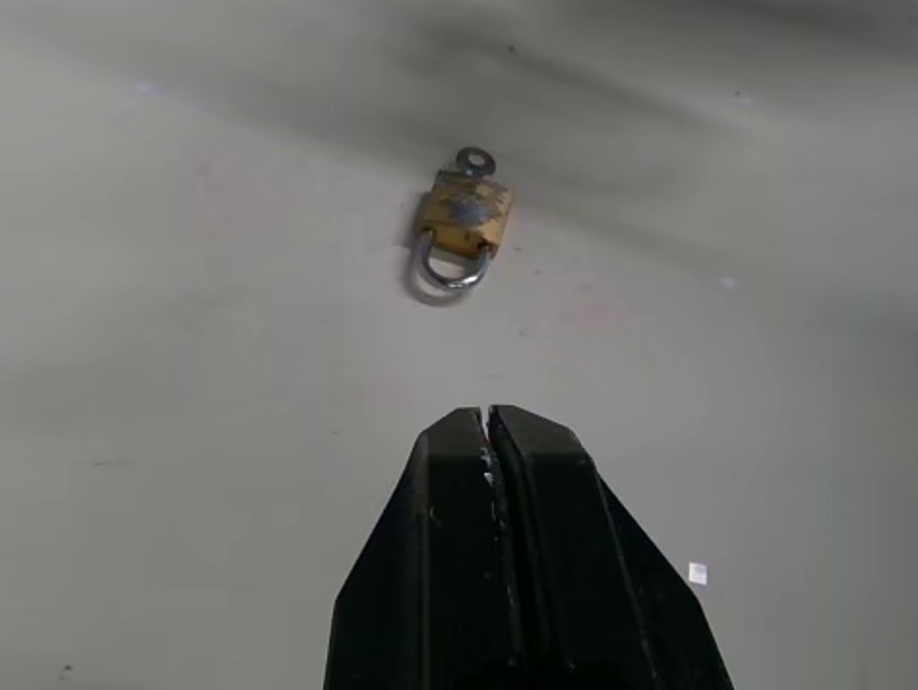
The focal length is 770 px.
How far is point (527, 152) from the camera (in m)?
0.23
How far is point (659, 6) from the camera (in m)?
0.30
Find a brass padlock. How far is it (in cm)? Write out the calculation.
Location: (463, 216)
Edge pixels: (424, 206), (503, 232)
Span in the image = √((503 - 424)² + (232 - 206)²) = 83 px
True span ≈ 2.2 cm
Depth = focal length × true span / span in the image = 770 × 2.2 / 83 = 20.4 cm
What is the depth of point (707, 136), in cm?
25.6
